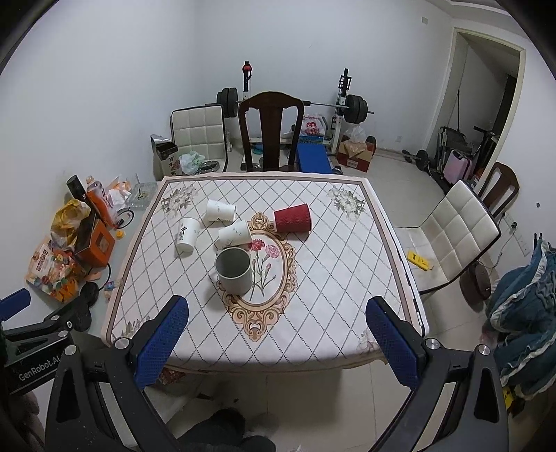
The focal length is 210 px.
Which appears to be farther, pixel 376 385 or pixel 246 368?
pixel 376 385

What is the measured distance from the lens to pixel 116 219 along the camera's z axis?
655 mm

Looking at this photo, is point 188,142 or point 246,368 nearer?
point 246,368

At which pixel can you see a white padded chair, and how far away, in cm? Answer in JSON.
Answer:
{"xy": [455, 229], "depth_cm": 82.1}

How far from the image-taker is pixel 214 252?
0.600 m

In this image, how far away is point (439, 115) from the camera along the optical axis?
1.908 meters

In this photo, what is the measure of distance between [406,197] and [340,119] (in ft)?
3.600

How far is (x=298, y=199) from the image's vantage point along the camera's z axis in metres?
0.753

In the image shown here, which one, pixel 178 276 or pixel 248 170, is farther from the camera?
pixel 248 170

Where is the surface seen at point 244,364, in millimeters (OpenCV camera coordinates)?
(-71, 291, 417)

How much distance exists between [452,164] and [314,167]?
6.321 ft

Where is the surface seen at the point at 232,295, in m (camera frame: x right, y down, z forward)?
(-0.111, 0.149, 0.519)

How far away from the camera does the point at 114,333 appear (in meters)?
0.411

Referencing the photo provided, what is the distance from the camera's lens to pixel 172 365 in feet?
1.428

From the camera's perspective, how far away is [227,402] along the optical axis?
2.631 ft

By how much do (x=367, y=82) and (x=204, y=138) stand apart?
192.3 centimetres

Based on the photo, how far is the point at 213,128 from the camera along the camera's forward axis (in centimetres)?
134.0

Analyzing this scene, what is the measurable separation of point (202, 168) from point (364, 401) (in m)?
1.755
